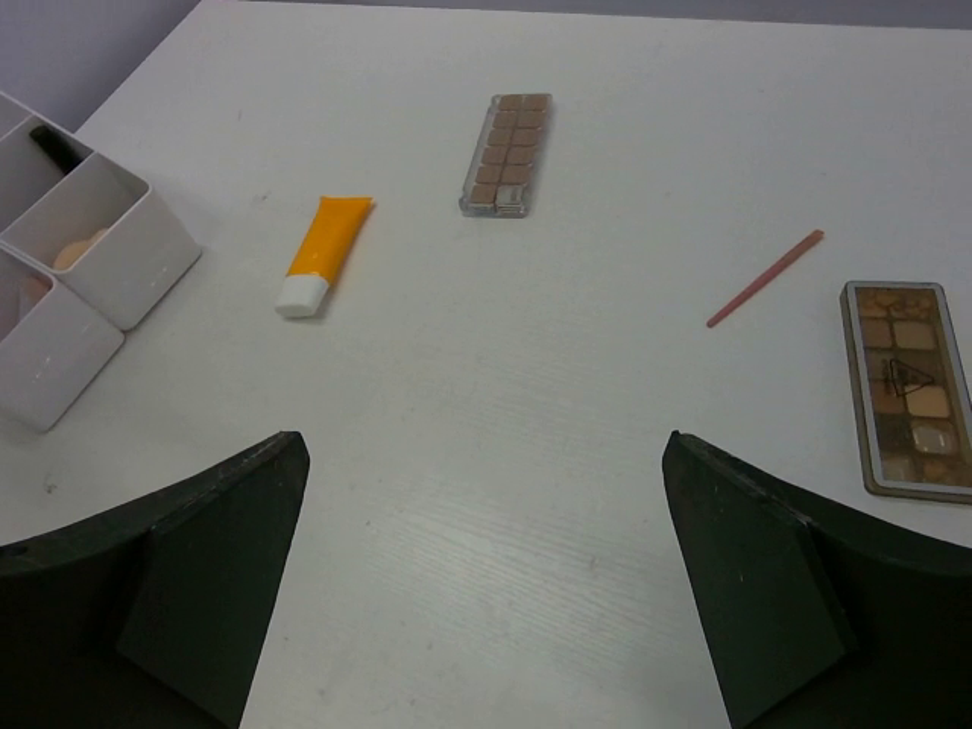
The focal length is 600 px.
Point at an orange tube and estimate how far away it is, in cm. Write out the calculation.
Location: (324, 255)
Endpoints: (301, 244), (342, 264)
Size in pixels = √((342 - 301)² + (264 - 244)²) = 46 px
True size ≈ 3.5 cm
Depth = focal length · true size / size in pixels = 600 · 3.5 / 46 = 45.7 cm
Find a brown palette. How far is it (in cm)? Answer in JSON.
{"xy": [508, 134], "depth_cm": 47.5}
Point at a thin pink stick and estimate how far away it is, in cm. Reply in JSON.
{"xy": [764, 280], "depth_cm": 37.3}
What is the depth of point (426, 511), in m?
0.341
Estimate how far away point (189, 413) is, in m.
0.408
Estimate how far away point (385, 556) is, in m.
0.332
